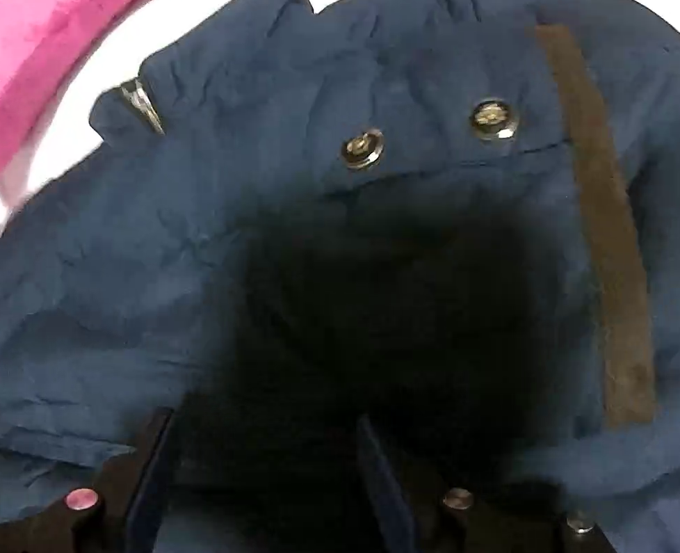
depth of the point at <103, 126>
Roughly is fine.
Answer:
25 centimetres
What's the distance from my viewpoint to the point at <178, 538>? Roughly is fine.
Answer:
12 centimetres
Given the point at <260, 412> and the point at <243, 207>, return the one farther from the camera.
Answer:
the point at <243, 207>
